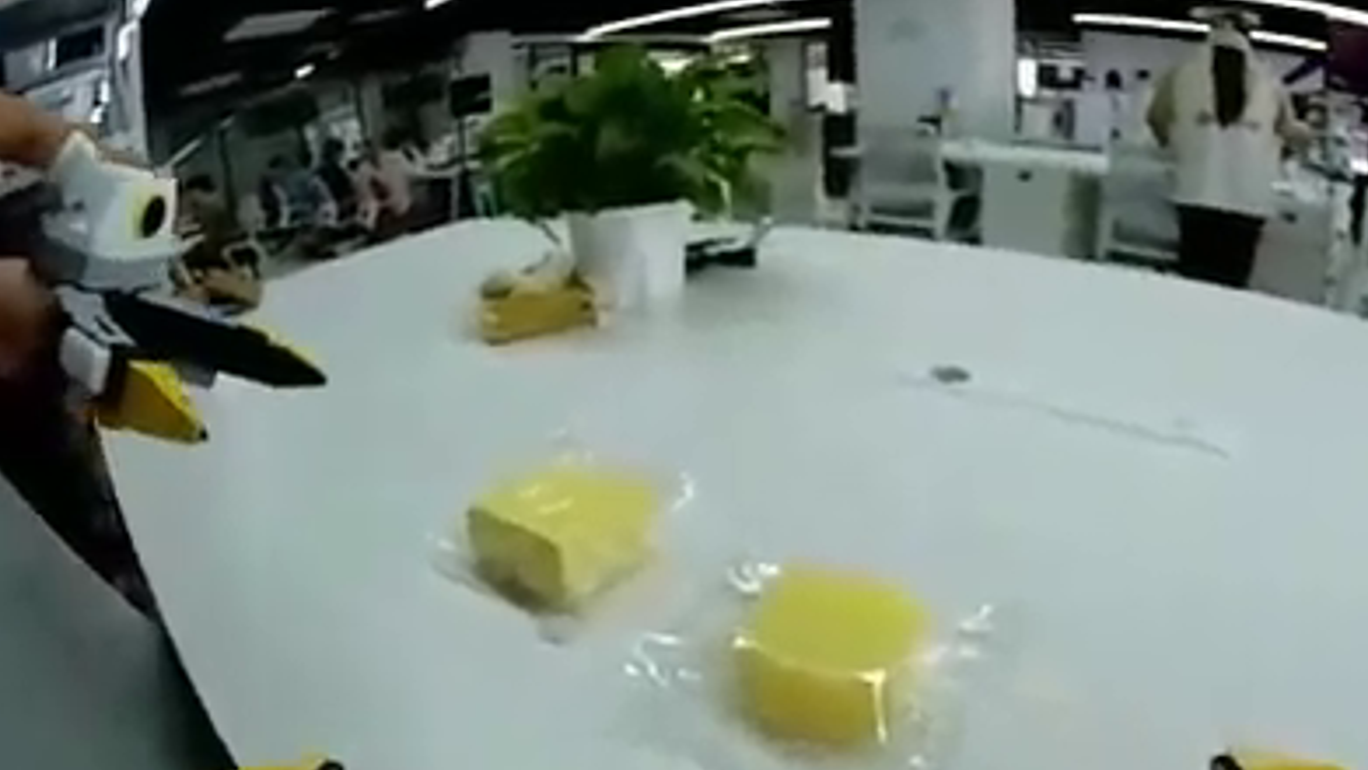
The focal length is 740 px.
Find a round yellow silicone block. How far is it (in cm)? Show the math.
Position in the image: (827, 649)
Edges: (741, 631), (911, 684)
Size in the image = √((911 − 741)² + (684 − 631)²) = 178 px
Real size ≈ 7.2 cm
Depth = focal length × real size ÷ size in the image = 740 × 7.2 ÷ 178 = 29.9 cm
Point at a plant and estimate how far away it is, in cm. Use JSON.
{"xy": [624, 134], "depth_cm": 75.4}
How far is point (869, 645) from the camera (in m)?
0.284
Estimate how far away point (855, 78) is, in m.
5.229
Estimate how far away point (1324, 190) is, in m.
2.301
